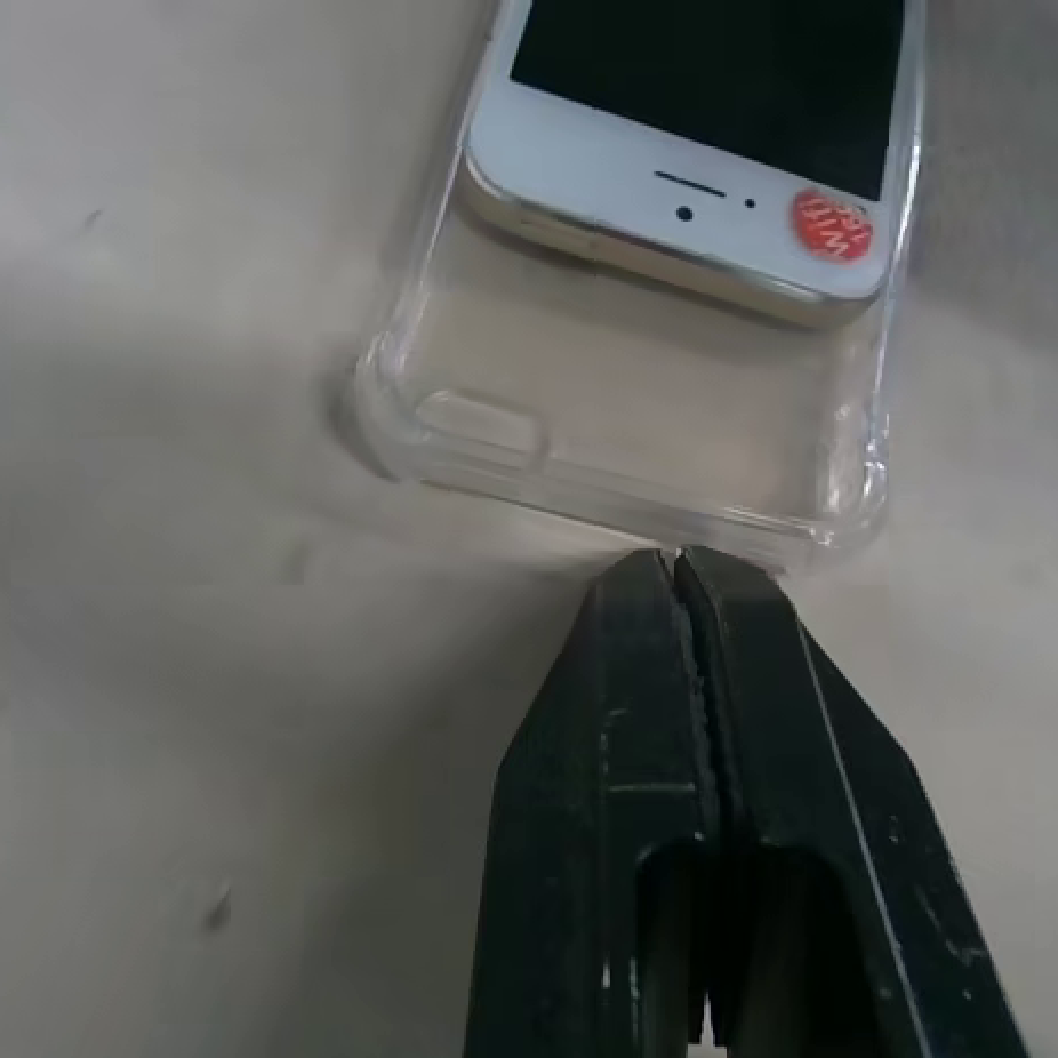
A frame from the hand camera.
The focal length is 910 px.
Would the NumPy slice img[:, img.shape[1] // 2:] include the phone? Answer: Yes
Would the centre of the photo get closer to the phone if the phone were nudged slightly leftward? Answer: Yes
